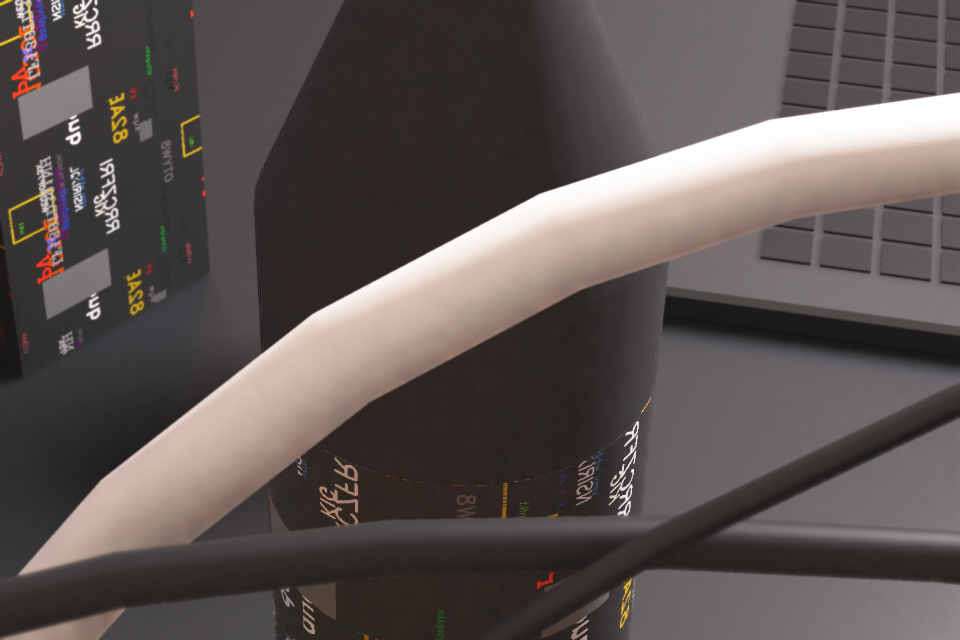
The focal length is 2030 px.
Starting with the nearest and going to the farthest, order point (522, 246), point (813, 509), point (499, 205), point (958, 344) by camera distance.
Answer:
point (522, 246), point (499, 205), point (813, 509), point (958, 344)

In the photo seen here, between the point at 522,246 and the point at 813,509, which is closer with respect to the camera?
the point at 522,246

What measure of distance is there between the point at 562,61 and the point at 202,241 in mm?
329

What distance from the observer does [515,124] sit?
32.9 cm

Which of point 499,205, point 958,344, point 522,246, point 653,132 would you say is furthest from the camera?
point 653,132

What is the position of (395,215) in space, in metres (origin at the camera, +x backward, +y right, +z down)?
(-0.334, -0.014, -0.017)

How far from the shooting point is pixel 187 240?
63.8 centimetres

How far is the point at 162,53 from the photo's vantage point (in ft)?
1.94

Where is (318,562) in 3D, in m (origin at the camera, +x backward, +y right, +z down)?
(-0.194, -0.015, 0.023)

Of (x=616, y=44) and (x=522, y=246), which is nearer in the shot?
(x=522, y=246)

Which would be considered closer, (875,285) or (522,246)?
(522,246)

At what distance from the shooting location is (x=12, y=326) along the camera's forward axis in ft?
1.97

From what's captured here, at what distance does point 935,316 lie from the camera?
2.059 ft

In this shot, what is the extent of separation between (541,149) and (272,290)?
0.190ft

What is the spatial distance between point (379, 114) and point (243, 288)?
0.32 m

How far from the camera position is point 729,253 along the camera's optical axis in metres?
0.65

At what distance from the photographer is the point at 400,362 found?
209mm

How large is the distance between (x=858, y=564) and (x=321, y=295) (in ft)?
0.51

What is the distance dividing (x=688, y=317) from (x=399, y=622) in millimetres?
275

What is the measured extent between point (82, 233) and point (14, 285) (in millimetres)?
26

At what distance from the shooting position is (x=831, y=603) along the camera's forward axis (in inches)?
21.51

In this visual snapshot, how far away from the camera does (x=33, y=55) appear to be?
1.823 ft

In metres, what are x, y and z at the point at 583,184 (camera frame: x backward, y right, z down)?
(-0.214, 0.011, -0.014)
